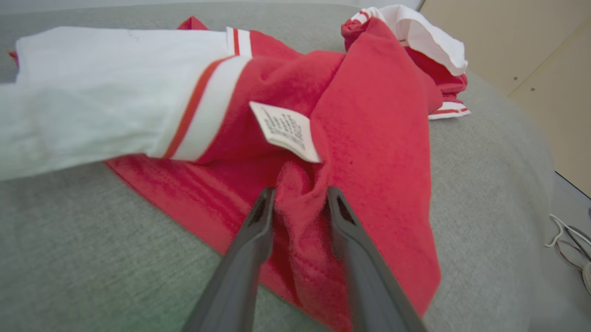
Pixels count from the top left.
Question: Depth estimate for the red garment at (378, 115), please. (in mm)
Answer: 126 mm

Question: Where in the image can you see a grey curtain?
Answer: No grey curtain in view, so I can't say.

